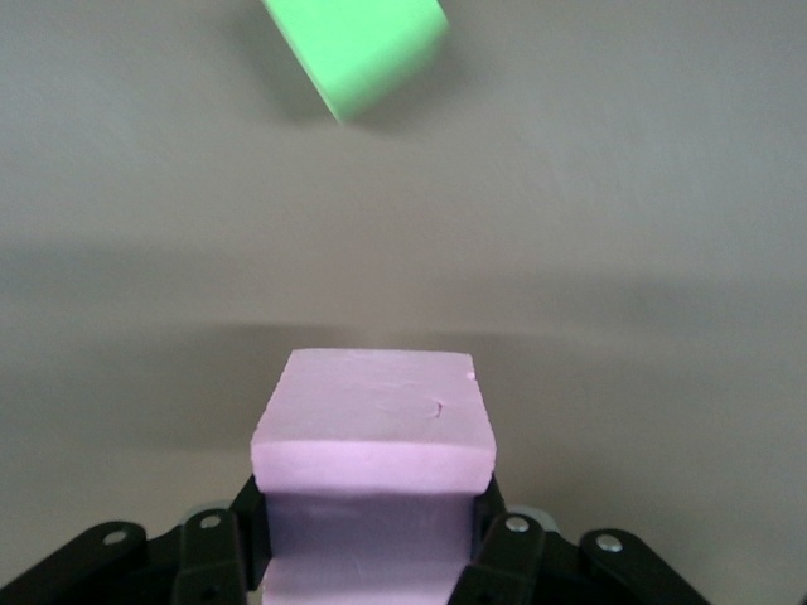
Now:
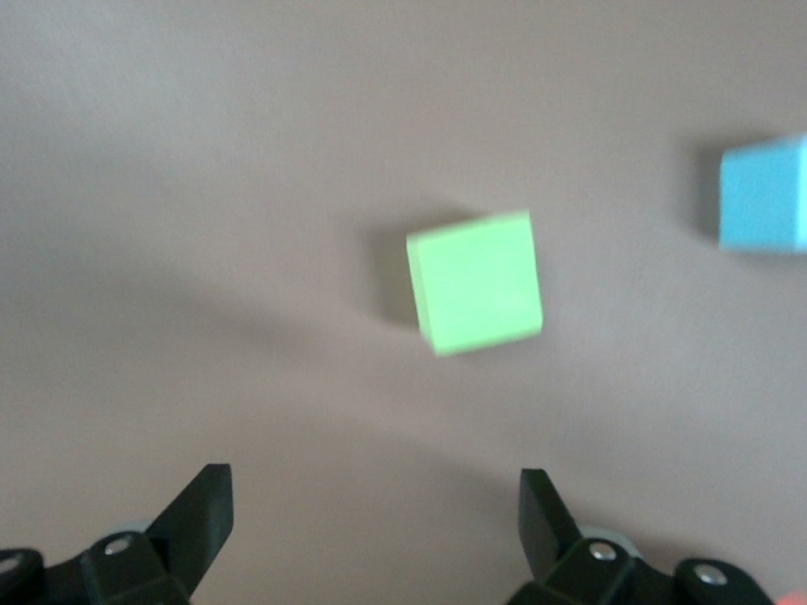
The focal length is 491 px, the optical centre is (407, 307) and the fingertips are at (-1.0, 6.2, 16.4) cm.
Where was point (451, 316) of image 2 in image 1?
[322, 36]
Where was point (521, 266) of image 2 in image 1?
out of view
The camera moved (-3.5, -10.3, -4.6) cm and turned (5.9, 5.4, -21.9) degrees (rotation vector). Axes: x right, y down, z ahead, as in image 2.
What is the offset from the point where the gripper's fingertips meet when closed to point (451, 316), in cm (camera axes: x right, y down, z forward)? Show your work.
Same point in image 1: (322, 36)
Lens distortion: small
Corrected for the turn = (322, 36) rotated by (-5.9, -5.4, 21.9) degrees = (375, 75)
Parallax in y = 75 - 316 = -241 px
Pixels from centre = 75 - 307 = -232 px
Depth = (focal length * move down - pixels from centre * move ahead) / parallax = (491 * (-10.3) - (-232) * (-4.6)) / (-241) = (-5057.3 - 1067.2) / (-241) = -6124.5 / (-241) = 25.4 cm
Right of the camera = (x - centre x) * depth / focal length = (451 - 407) * 25.4 / 491 = 2.3 cm
Down from the camera = (y - centre y) * depth / focal length = (316 - 307) * 25.4 / 491 = 0.5 cm
From the fingertips = (right, down, depth) - fingertips = (2.3, 0.5, 25.4) - (-1.0, 6.2, 16.4) = (3.3, -5.7, 9.0) cm
Between the fingers? no
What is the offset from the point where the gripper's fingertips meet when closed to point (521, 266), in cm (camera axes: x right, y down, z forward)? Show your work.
Same point in image 1: out of view, so can't triangulate
Depth ~ 24.8 cm
Right of the camera = (x - centre x) * depth / focal length = (521 - 407) * 24.8 / 491 = 5.8 cm
Down from the camera = (y - centre y) * depth / focal length = (266 - 307) * 24.8 / 491 = -2.1 cm
From the fingertips = (right, down, depth) - fingertips = (5.8, -2.1, 24.8) - (-1.0, 6.2, 16.4) = (6.8, -8.3, 8.4) cm
Between the fingers? no
